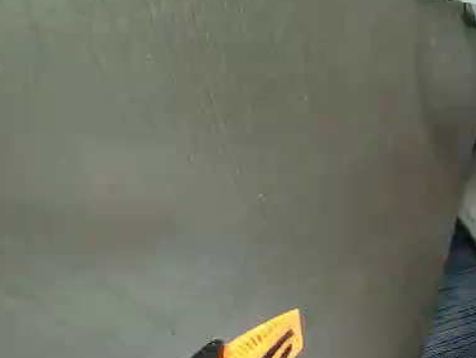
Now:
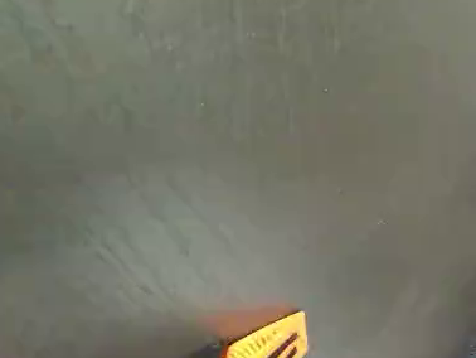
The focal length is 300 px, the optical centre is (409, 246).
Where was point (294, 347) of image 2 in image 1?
moved
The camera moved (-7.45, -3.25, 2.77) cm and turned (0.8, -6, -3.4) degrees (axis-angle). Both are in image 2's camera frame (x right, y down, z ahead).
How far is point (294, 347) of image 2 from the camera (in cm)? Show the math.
Same point in image 1: it moved, so can't triangulate
Estimated depth: about 17.4 cm
